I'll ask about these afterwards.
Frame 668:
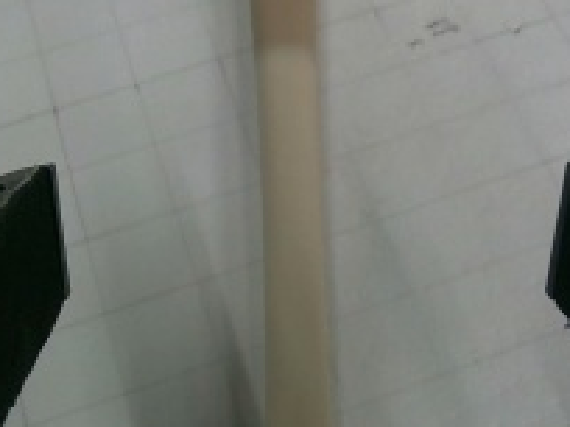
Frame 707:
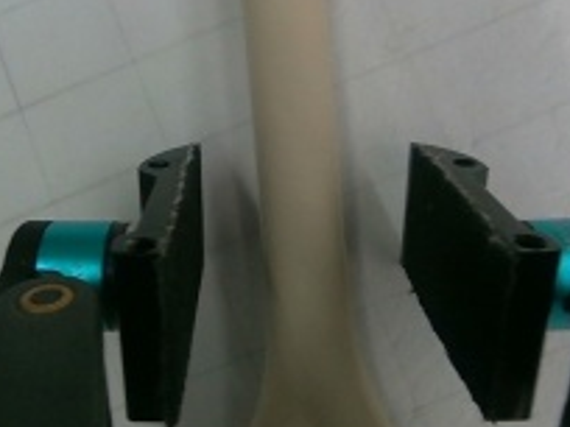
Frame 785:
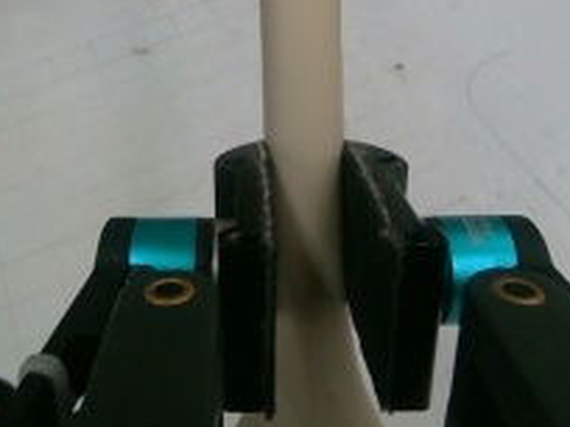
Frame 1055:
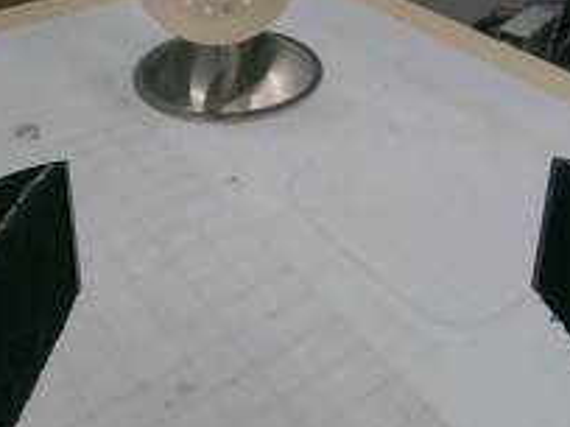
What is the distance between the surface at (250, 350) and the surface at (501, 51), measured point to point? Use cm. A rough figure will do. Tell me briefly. 39 cm
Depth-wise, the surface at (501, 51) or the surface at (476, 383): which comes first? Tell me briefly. The nearer one is the surface at (476, 383).
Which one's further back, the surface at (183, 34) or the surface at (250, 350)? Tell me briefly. I'd go with the surface at (183, 34).
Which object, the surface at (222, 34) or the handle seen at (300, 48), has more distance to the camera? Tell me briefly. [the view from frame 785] It would be the surface at (222, 34).
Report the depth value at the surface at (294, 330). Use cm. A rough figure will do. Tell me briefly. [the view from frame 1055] Somewhere near 29 cm.
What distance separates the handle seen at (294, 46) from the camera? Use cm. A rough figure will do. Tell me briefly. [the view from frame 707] The camera is 10 cm from the handle seen at (294, 46).
